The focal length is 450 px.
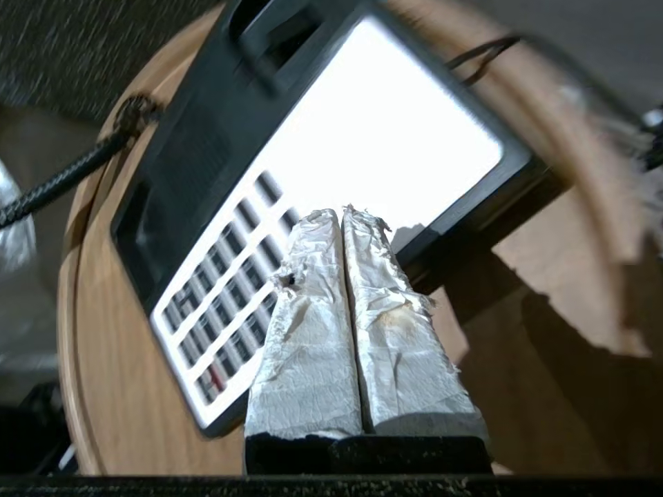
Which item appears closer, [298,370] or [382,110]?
[298,370]

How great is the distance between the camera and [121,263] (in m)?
0.280

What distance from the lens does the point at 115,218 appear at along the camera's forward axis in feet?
0.924

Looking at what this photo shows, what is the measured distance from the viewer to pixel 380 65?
158mm

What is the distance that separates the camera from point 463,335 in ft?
0.622

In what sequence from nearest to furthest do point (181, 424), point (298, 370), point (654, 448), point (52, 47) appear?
1. point (298, 370)
2. point (654, 448)
3. point (181, 424)
4. point (52, 47)

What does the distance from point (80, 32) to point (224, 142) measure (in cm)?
32.7

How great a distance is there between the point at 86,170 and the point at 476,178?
10.94 inches

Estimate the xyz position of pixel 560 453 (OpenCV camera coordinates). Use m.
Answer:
(0.084, 0.076, 0.167)

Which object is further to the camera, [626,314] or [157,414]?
[157,414]

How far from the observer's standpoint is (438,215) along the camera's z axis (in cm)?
15.1

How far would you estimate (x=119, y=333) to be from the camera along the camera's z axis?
331 mm

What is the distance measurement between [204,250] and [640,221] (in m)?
0.181

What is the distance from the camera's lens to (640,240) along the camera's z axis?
0.490 feet

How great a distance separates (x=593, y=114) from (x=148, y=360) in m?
0.299

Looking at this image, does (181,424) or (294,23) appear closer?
(294,23)

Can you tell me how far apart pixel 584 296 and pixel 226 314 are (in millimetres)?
151

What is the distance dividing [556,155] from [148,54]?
463 millimetres

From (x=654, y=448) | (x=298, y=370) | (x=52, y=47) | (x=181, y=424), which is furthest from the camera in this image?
(x=52, y=47)

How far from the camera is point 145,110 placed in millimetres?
283

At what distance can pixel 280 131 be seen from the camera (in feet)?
0.614

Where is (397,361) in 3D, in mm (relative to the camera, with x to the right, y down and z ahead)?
(11, 19, 75)

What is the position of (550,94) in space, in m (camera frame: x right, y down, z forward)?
(0.076, -0.054, 0.160)
